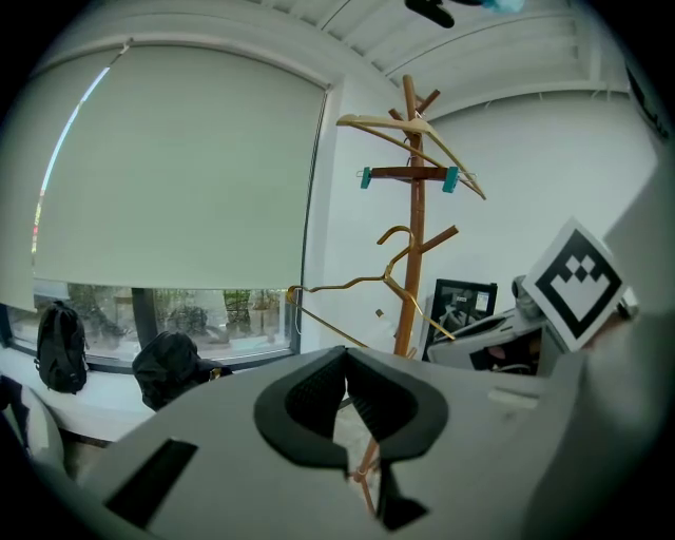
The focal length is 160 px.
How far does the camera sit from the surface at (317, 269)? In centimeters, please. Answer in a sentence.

In this image, the depth of the surface at (317, 269) is roughly 85.1 cm.

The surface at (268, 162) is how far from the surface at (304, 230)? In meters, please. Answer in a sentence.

Measured point to point, the surface at (304, 230) and the surface at (268, 162) are 0.454 m apart.

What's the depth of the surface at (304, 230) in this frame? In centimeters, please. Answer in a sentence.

The surface at (304, 230) is at a depth of 95.3 cm.

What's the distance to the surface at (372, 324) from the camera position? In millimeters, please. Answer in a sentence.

In this image, the depth of the surface at (372, 324) is roughly 1070 mm.

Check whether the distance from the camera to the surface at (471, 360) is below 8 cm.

No.

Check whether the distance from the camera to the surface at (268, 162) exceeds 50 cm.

Yes.

